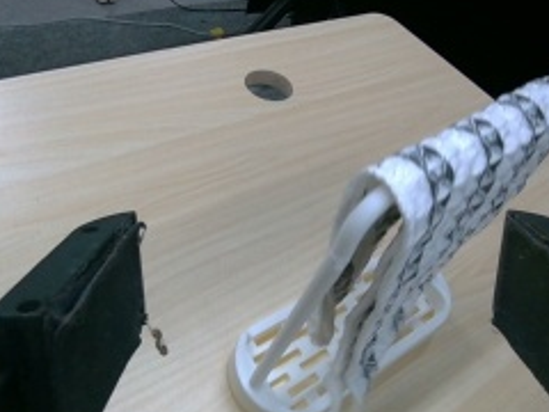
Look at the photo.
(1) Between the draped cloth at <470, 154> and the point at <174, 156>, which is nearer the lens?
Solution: the draped cloth at <470, 154>
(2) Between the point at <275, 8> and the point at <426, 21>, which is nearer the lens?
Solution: the point at <426, 21>
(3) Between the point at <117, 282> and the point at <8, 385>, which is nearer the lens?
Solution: the point at <8, 385>
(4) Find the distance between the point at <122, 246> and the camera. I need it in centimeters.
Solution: about 9 cm
